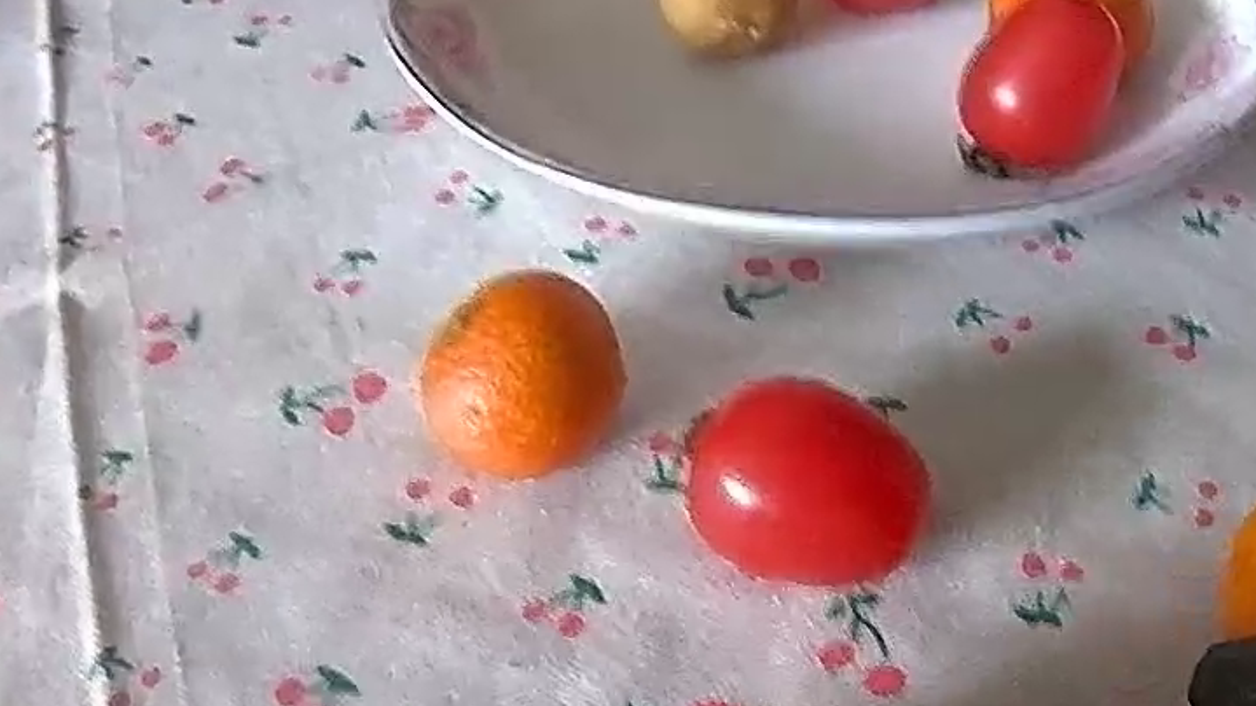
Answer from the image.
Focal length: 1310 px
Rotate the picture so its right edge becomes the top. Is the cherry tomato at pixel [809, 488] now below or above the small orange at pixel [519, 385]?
Above.
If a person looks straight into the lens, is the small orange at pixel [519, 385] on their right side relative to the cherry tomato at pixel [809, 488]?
Yes.
